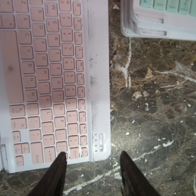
* **gripper lateral delta to the pink keypad near [43, 76]:** 6.7cm left.
* **fingers-to-pink keypad near [43, 76] vertical offset, gripper frame:** 4.2cm up.
* **the pink keypad near [43, 76] distance along gripper axis:** 8.3cm.
